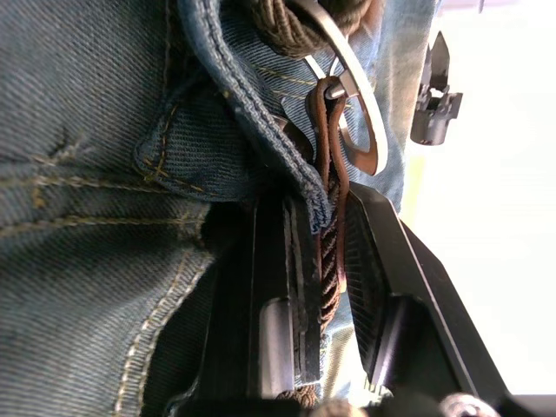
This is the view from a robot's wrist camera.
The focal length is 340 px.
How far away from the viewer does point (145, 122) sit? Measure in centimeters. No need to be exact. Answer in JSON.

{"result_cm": 7}

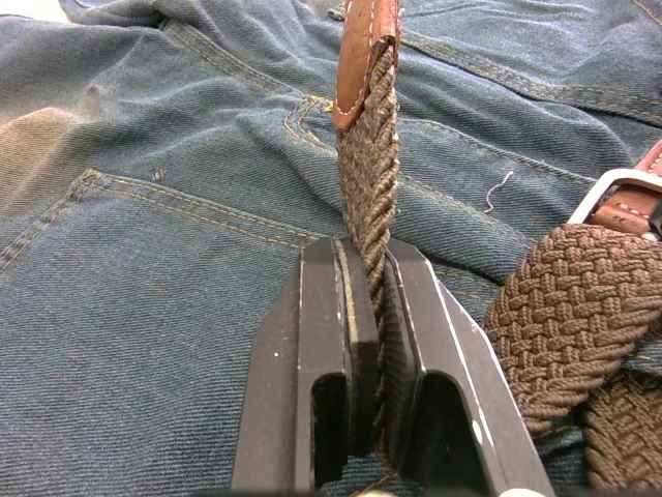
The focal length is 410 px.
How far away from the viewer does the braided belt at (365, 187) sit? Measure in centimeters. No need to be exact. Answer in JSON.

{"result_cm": 8}

